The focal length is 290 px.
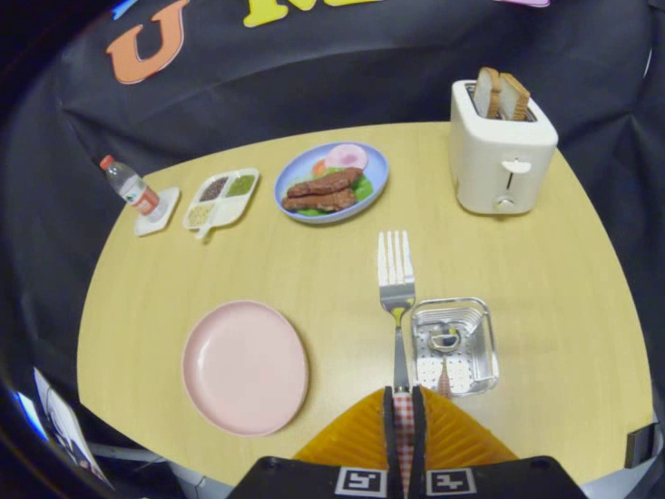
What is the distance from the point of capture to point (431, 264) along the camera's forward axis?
15.32 inches

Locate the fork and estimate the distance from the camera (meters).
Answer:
(396,296), 0.169 meters

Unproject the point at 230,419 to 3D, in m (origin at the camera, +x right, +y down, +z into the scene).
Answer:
(-0.161, 0.254, 0.317)

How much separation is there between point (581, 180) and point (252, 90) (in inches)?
42.11

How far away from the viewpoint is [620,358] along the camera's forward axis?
21.3 centimetres

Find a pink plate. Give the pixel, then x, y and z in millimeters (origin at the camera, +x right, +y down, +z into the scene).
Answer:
(244, 366), at (-134, 180, 367)

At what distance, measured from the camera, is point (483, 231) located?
0.396 m

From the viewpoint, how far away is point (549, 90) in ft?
1.663

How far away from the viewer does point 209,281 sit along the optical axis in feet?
1.588

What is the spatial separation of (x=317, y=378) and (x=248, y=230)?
12.62 inches

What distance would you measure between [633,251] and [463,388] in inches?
31.66

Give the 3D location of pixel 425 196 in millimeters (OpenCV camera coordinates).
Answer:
(152, -104, 464)

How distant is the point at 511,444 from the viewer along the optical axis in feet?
0.694

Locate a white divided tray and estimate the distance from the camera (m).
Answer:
(220,200), 0.582 m

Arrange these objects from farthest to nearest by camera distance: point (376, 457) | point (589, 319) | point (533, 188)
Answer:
point (533, 188) → point (589, 319) → point (376, 457)

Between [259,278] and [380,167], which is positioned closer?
[259,278]

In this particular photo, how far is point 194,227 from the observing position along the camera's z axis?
55.9 cm

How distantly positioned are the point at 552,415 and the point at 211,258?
1.960 ft

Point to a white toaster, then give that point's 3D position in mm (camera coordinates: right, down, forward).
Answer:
(500, 151), at (199, -148, 303)

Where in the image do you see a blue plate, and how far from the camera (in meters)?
[330, 181], 0.486 meters

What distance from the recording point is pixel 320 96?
26.62 inches

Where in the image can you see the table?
[550,296]

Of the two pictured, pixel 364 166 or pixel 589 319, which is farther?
pixel 364 166
